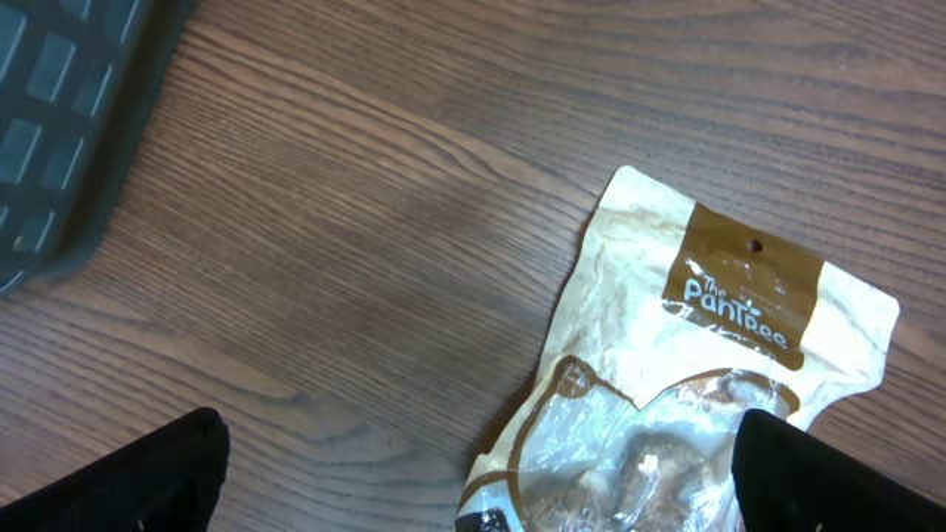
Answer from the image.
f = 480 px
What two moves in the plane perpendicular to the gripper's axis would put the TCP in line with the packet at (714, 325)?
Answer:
11.0 cm to the right, 4.8 cm down
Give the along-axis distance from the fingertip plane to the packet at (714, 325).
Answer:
11.4 cm
